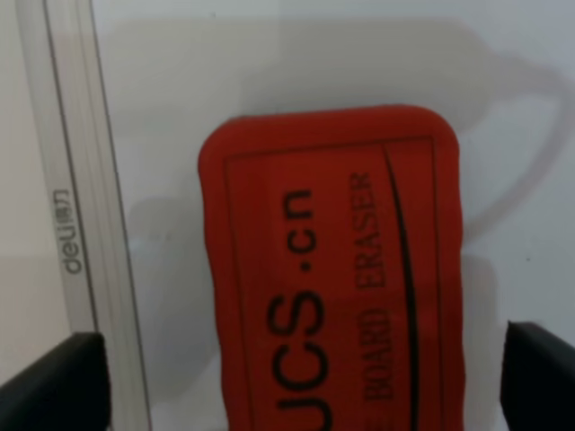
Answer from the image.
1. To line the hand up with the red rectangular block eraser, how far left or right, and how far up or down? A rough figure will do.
1 centimetre right and 2 centimetres up, roughly.
